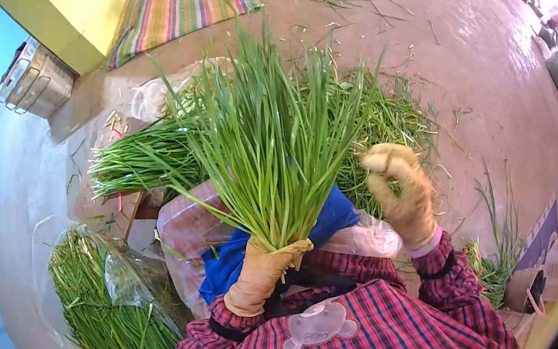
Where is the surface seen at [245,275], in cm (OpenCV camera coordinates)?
(-4.3, 13.7, 27.7)

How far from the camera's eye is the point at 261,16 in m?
0.962

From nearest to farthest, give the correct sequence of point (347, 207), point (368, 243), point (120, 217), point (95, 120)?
1. point (368, 243)
2. point (347, 207)
3. point (120, 217)
4. point (95, 120)

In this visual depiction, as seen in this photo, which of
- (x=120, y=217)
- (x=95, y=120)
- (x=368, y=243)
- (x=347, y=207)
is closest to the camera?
(x=368, y=243)

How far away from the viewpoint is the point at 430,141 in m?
0.819

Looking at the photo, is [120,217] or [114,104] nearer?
[120,217]

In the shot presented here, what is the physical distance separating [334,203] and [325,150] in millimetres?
126

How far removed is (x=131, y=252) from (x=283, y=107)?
68.5cm

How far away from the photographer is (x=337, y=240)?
0.340 m

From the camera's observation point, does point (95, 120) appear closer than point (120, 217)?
No

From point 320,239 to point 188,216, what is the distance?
23.5 cm

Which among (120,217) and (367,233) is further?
(120,217)

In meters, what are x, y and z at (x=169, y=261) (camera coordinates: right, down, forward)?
(-0.218, 0.179, 0.383)

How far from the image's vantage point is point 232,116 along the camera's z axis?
0.301m

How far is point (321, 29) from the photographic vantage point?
0.945 metres

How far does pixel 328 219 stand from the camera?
0.350 m

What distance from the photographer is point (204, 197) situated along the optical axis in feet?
1.249

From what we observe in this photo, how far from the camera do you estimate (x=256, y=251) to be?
28.4cm

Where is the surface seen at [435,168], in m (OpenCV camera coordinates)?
(0.683, -0.016, 0.785)

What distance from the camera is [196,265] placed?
370mm

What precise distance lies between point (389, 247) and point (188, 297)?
40.4 centimetres

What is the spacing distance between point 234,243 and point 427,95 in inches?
42.62

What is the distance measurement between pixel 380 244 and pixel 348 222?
3.52 inches
